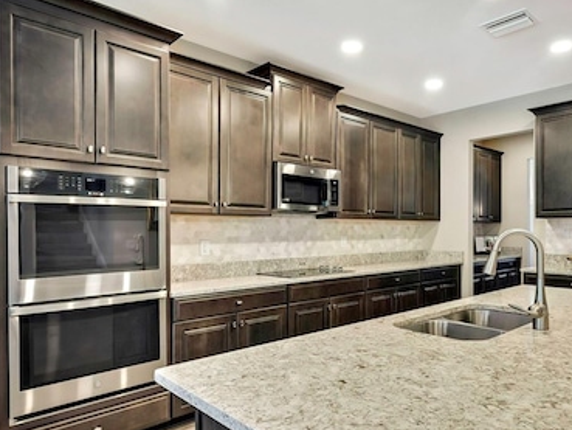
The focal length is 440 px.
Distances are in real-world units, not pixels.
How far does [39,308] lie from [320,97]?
2.77m

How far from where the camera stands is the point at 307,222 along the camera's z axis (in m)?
4.39

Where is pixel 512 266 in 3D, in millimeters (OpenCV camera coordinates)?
(3105, 699, 5588)

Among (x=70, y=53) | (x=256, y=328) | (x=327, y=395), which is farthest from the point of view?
(x=256, y=328)

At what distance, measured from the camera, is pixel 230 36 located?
11.2ft

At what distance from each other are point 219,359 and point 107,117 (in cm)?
184

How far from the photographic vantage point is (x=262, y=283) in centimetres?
327

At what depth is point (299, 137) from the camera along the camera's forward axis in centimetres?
389

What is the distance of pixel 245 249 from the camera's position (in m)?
3.89

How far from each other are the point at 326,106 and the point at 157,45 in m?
1.67

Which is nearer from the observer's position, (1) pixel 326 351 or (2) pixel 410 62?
(1) pixel 326 351

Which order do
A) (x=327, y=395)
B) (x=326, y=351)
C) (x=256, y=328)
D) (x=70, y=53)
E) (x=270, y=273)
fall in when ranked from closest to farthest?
(x=327, y=395), (x=326, y=351), (x=70, y=53), (x=256, y=328), (x=270, y=273)

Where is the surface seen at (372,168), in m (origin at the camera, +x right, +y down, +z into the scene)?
(0.94, -0.49, 4.59)

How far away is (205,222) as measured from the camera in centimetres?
365

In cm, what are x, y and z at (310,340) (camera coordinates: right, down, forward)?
(10, 45, 155)

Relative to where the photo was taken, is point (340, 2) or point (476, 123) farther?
point (476, 123)

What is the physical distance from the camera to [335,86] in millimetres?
4136

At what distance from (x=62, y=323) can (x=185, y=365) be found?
1.47 metres

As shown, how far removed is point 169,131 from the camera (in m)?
3.11

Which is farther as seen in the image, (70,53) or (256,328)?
(256,328)

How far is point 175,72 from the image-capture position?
320 cm

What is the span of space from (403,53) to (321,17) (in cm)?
89

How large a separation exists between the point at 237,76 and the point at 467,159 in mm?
2981
